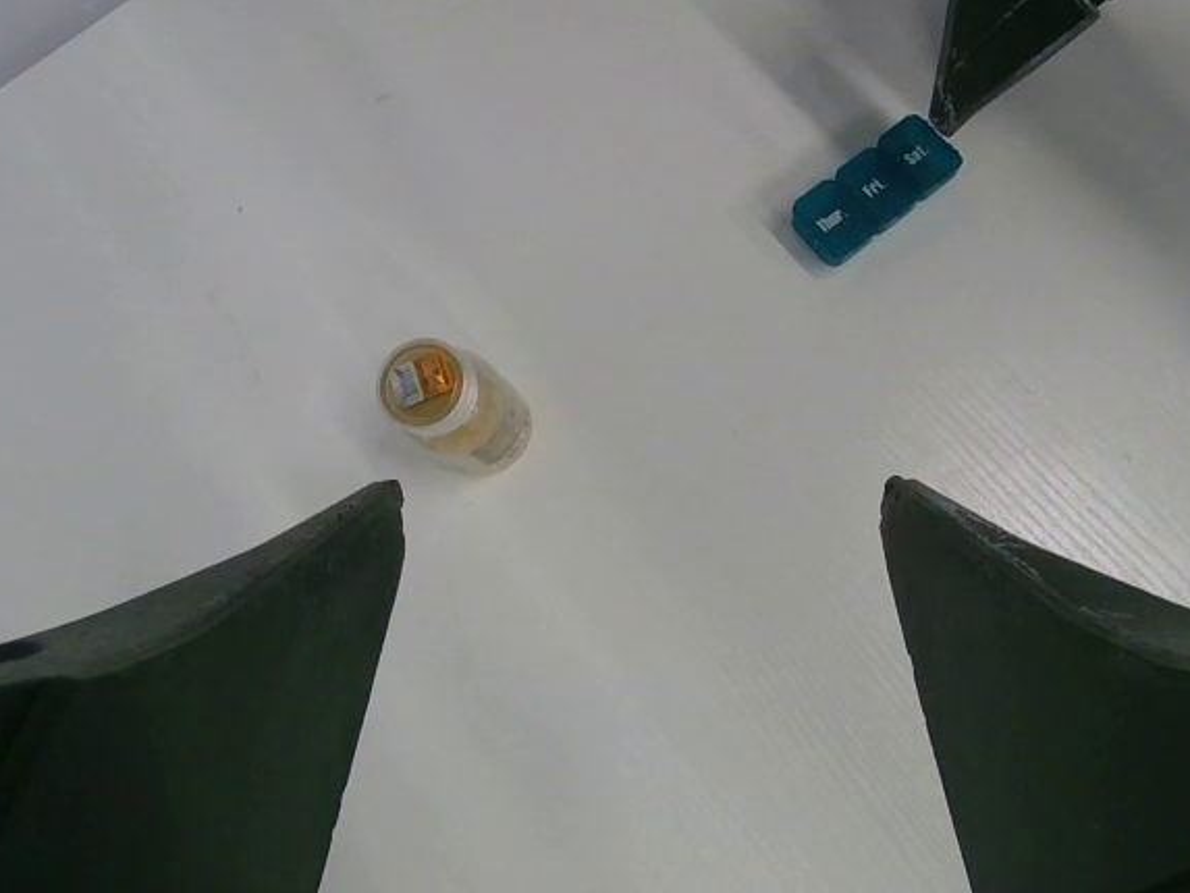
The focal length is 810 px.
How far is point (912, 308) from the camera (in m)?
0.420
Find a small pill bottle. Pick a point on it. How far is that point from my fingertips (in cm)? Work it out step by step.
Where the fingertips would meet: at (643, 499), depth ≈ 14.9 cm
Small pill bottle: at (441, 391), depth ≈ 33.5 cm
Forward = object depth − fingertip depth = 33.5 − 14.9 = 18.6 cm
Right of the fingertips ≈ -8.6 cm
Down from the fingertips ≈ -2.2 cm
Distance = √(forward² + right² + down²) = √(18.6² + (-8.6)² + (-2.2)²) = 20.6 cm
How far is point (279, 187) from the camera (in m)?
0.476
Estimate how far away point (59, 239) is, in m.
0.483
